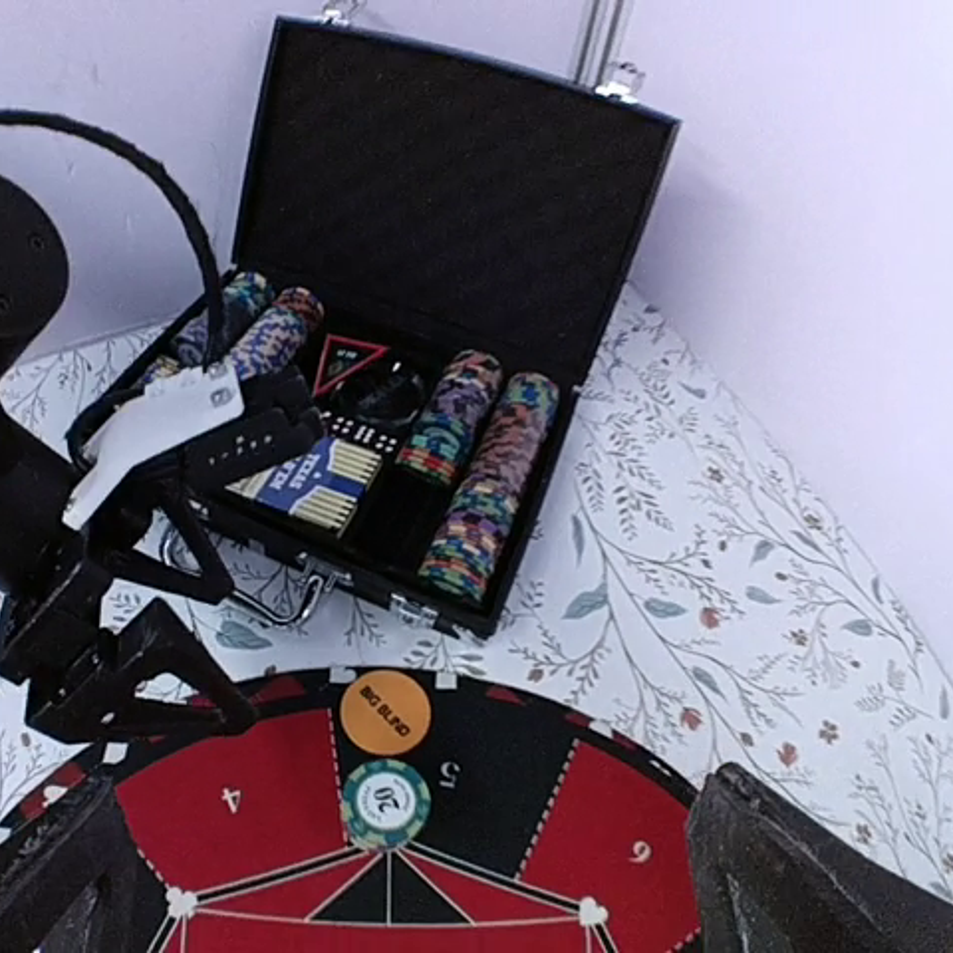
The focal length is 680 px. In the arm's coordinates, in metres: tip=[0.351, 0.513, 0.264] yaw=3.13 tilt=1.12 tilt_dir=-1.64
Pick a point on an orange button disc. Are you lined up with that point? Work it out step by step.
Orange button disc: at (386, 713)
Where the gripper would land if it went straight down: (356, 897)
Error right in the picture ≈ 0.015 m
Error up in the picture ≈ 0.099 m
Picture right, in the arm's axes = (cos(yaw), sin(yaw)) = (cos(3.13), sin(3.13)) = (-1.000, 0.012)
Picture up, in the arm's axes = (-sin(yaw), cos(yaw)) = (-0.012, -1.000)
Move = error right * picture right + error up * picture up = 0.015 * (-1.000, 0.012) + 0.099 * (-0.012, -1.000) = (-0.016, -0.099) m
Target = tip + move = (0.351, 0.513) + (-0.016, -0.099) = (0.335, 0.414) m
Distance to move = sqrt((-0.016)^2 + (-0.099)^2) = 0.100 m
Lined up (within 0.02 m)? 0.100 >= 0.02, so no
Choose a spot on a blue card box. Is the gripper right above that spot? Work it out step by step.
Blue card box: at (312, 483)
Where the gripper would land if it went straight down: (356, 897)
Error right in the picture ≈ -0.032 m
Error up in the picture ≈ 0.233 m
Picture right, in the arm's axes = (cos(yaw), sin(yaw)) = (cos(3.13), sin(3.13)) = (-1.000, 0.012)
Picture up, in the arm's axes = (-sin(yaw), cos(yaw)) = (-0.012, -1.000)
Move = error right * picture right + error up * picture up = -0.032 * (-1.000, 0.012) + 0.233 * (-0.012, -1.000) = (0.029, -0.233) m
Target = tip + move = (0.351, 0.513) + (0.029, -0.233) = (0.380, 0.280) m
Distance to move = sqrt(0.029^2 + (-0.233)^2) = 0.235 m
Lined up (within 0.02 m)? 0.235 >= 0.02, so no
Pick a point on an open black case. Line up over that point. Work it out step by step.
Open black case: at (419, 398)
Where the gripper would land if it went straight down: (356, 897)
Error right in the picture ≈ 0.038 m
Error up in the picture ≈ 0.321 m
Picture right, in the arm's axes = (cos(yaw), sin(yaw)) = (cos(3.13), sin(3.13)) = (-1.000, 0.012)
Picture up, in the arm's axes = (-sin(yaw), cos(yaw)) = (-0.012, -1.000)
Move = error right * picture right + error up * picture up = 0.038 * (-1.000, 0.012) + 0.321 * (-0.012, -1.000) = (-0.042, -0.321) m
Target = tip + move = (0.351, 0.513) + (-0.042, -0.321) = (0.309, 0.192) m
Distance to move = sqrt((-0.042)^2 + (-0.321)^2) = 0.324 m
Lined up to begin with (within 0.02 m)? 0.324 >= 0.02, so no
